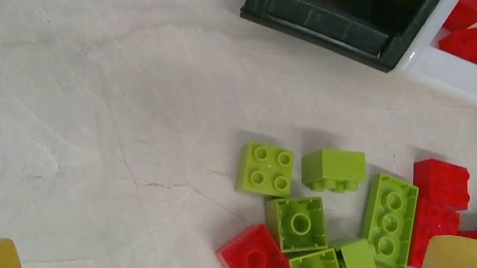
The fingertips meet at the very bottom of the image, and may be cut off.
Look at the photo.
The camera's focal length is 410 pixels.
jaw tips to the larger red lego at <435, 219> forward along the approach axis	0.148 metres.
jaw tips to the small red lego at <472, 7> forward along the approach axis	0.263 metres.
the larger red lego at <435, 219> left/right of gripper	Right.
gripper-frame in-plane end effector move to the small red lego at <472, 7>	0.209 metres to the right / 0.001 metres up.
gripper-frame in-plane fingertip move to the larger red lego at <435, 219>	0.150 metres to the right / 0.120 metres down.
